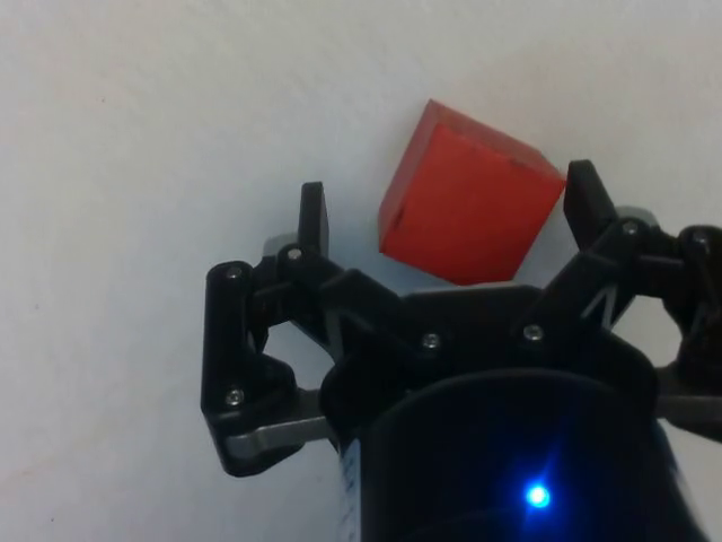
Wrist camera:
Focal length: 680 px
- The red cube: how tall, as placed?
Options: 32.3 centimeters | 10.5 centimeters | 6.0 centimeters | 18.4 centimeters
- 6.0 centimeters
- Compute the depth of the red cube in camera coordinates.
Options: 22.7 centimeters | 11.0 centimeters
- 22.7 centimeters
